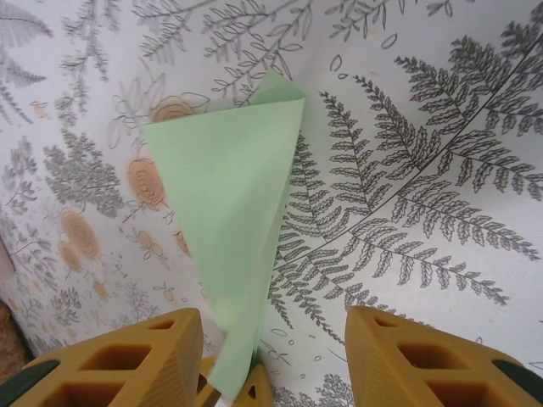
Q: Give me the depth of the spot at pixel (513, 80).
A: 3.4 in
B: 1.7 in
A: A
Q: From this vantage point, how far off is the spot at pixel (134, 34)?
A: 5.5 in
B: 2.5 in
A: A
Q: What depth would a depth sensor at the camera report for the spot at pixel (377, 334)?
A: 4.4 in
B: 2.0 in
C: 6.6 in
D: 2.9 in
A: D
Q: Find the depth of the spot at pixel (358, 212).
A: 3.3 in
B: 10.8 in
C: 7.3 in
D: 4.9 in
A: D
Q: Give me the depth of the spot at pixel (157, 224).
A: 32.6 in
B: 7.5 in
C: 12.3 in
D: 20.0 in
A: B
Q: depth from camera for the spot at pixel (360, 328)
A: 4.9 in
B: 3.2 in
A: B
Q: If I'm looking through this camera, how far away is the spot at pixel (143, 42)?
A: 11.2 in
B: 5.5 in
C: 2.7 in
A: B
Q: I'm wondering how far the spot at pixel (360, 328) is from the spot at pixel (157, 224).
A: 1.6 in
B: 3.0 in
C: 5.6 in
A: C
